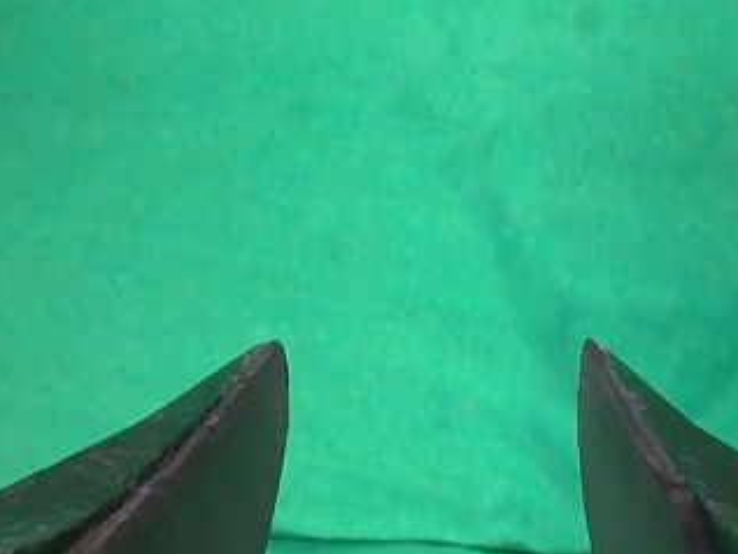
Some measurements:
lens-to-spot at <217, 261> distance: 10.4 inches
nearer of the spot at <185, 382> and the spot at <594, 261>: the spot at <594, 261>
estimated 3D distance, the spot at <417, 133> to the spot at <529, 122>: 1.2 inches
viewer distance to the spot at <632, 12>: 8.5 inches
